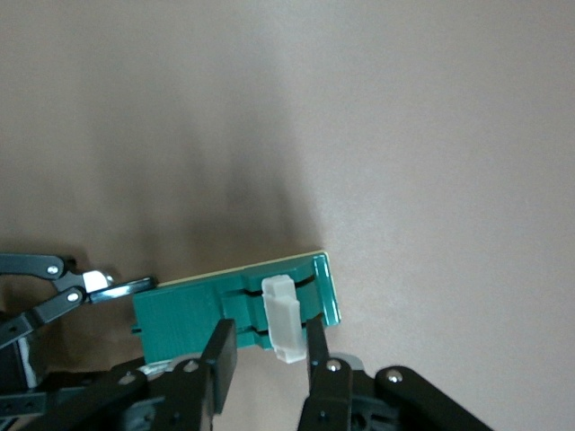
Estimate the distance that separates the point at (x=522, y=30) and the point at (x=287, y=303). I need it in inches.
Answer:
about 9.5in
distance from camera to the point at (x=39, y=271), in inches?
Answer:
about 7.6in
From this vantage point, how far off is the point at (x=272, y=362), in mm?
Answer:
about 233mm
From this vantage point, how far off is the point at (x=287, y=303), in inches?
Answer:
about 6.2in
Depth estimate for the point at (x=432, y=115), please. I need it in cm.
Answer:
about 23.3cm
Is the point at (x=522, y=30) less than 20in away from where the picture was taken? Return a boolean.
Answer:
true
